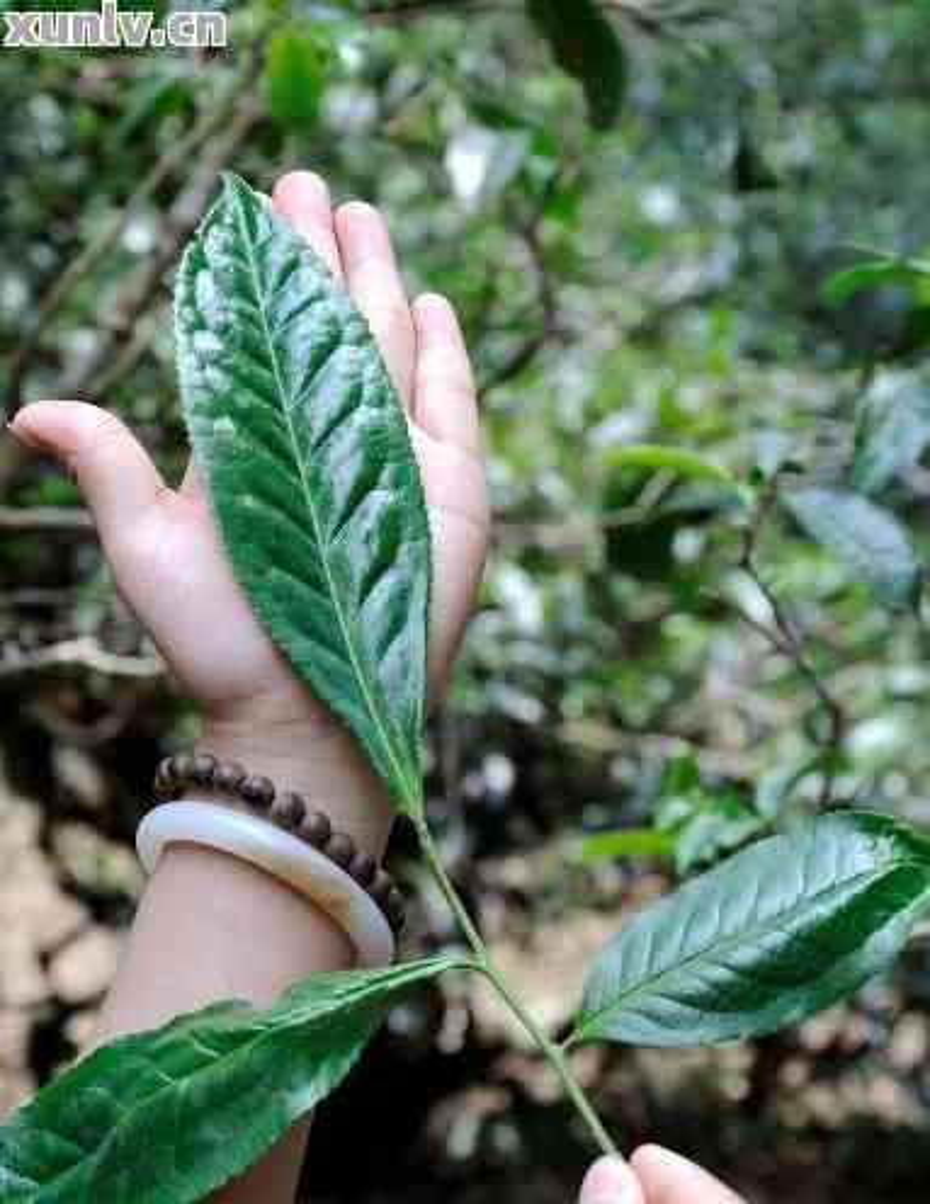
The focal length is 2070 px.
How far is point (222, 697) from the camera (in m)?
0.579
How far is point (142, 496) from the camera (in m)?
0.584
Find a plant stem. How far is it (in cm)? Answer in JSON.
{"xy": [511, 994], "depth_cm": 51.9}
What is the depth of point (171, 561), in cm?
57.6
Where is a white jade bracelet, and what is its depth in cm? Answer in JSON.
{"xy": [273, 862], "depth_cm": 56.1}
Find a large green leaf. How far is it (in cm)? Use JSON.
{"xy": [312, 472], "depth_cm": 55.7}
